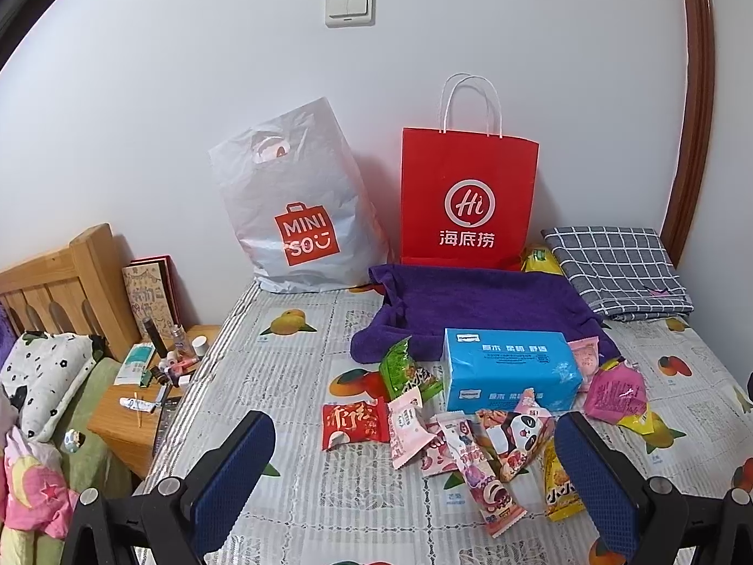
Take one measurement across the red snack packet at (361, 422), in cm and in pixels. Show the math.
Actual size ≈ 6.8 cm
Edge pixels: (323, 427), (387, 419)
Apparent size = √((387 − 323)² + (427 − 419)²) = 64 px
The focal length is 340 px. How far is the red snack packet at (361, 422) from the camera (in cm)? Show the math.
Distance = focal length × actual size ÷ apparent size = 340 × 6.8 ÷ 64 = 36.1 cm
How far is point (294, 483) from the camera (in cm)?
28.0
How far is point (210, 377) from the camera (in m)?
0.384
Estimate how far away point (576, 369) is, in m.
0.352
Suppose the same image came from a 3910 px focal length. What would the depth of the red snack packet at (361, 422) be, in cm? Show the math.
Distance = focal length × actual size ÷ apparent size = 3910 × 6.8 ÷ 64 = 415.4 cm
